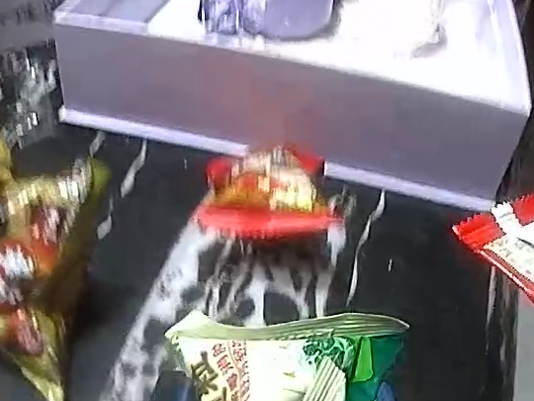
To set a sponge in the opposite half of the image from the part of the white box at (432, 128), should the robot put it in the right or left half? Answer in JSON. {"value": "left"}
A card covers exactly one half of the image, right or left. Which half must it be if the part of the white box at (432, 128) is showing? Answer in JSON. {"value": "left"}
